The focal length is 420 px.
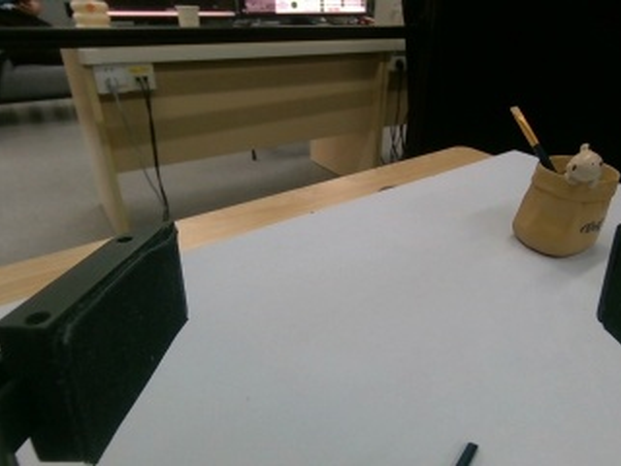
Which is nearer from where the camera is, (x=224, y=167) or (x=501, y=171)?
(x=501, y=171)

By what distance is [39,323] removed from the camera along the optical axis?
0.06m

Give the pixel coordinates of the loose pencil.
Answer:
(464, 455)

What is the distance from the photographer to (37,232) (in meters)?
1.82

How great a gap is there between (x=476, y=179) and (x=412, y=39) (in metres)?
1.10

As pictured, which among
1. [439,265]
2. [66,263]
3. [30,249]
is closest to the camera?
[439,265]

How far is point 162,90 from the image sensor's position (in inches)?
56.95

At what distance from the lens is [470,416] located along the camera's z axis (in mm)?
239

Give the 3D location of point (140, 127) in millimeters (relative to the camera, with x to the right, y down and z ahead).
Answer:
(-563, -354, 1459)

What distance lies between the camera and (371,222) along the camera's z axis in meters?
0.45

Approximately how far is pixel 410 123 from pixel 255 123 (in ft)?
1.97

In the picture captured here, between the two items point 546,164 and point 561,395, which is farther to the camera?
point 546,164

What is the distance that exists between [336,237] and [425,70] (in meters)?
1.22

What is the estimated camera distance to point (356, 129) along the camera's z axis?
76.07 inches

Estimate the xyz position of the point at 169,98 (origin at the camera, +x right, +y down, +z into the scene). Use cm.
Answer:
(-47.3, -45.8, 147.2)

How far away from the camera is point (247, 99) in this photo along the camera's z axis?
160.9 centimetres

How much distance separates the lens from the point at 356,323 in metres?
0.31

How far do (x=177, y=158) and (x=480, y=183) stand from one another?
1270 millimetres
